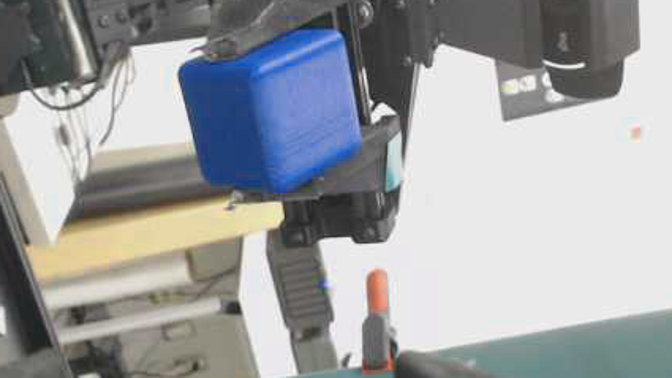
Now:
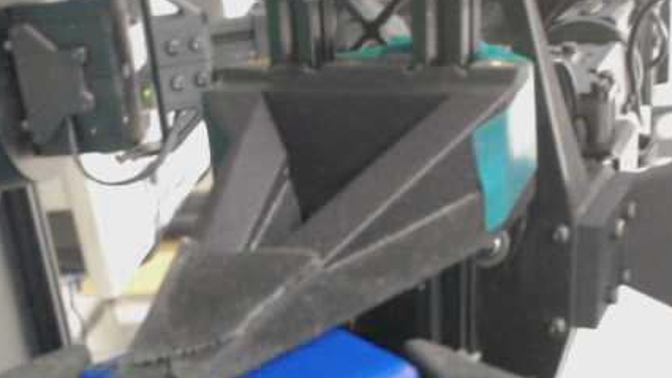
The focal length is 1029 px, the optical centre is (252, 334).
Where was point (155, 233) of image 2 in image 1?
[75, 187]
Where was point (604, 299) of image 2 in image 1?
[431, 46]
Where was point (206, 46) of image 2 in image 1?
out of view
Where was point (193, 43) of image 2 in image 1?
out of view
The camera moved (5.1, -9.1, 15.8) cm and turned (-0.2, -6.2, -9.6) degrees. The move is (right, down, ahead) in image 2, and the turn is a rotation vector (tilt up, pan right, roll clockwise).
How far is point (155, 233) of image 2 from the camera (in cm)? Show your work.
Match in image 1: (75, 187)
Lens distortion: small
With the camera's turn undone = (75, 187) rotated by (0.2, 6.2, 9.6) degrees = (214, 167)
Parallax in y = 167 - 233 = -66 px
Pixels from centre = 167 - 334 = -167 px
Depth = (focal length × move down - pixels from centre × move ahead) / parallax = (1029 × (-9.1) - (-167) × 15.8) / (-66) = (-9363.9 - (-2638.6)) / (-66) = -6725.3 / (-66) = 101.9 cm
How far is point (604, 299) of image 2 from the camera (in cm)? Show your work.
Match in image 1: (431, 46)
Lens distortion: small
With the camera's turn undone = (431, 46) rotated by (0.2, 6.2, 9.6) degrees = (596, 78)
Parallax in y = 78 - 299 = -221 px
Pixels from centre = 78 - 334 = -256 px
Depth = (focal length × move down - pixels from centre × move ahead) / parallax = (1029 × (-9.1) - (-256) × 15.8) / (-221) = (-9363.9 - (-4044.8)) / (-221) = -5319.1 / (-221) = 24.1 cm
